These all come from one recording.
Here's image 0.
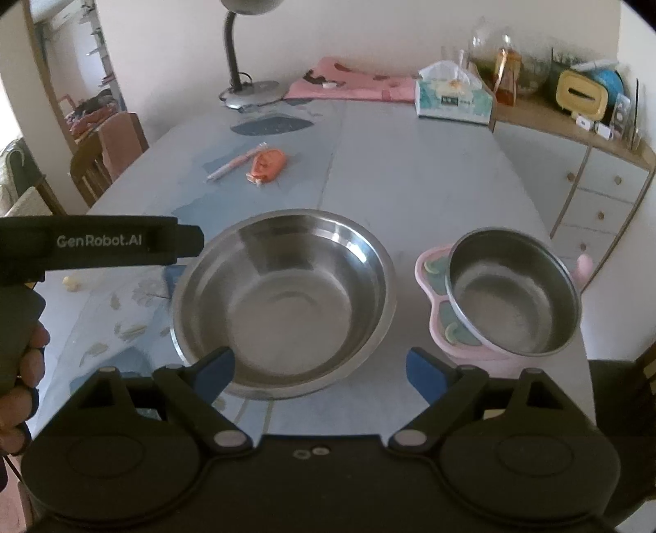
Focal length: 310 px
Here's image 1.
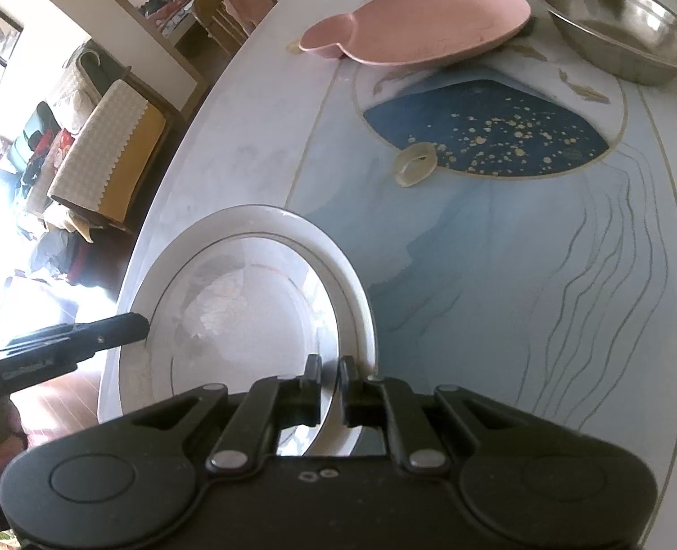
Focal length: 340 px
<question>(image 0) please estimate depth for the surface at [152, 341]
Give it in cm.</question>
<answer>28.7 centimeters</answer>
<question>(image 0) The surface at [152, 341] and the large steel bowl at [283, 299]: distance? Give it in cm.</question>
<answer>15.2 centimeters</answer>
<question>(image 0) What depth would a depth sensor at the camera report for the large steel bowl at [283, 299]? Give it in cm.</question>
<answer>30.4 centimeters</answer>
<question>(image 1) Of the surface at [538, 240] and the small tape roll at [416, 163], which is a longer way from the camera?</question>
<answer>the small tape roll at [416, 163]</answer>
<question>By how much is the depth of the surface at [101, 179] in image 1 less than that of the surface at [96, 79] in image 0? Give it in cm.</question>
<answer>81.3 centimeters</answer>
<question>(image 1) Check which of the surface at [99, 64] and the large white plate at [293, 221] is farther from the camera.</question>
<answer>the surface at [99, 64]</answer>
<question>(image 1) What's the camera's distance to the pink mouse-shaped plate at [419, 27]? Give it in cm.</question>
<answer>27.3 centimeters</answer>
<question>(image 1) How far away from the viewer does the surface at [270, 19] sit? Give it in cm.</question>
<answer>41.8 centimeters</answer>
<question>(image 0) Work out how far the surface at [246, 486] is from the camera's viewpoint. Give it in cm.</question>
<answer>4.3 centimeters</answer>
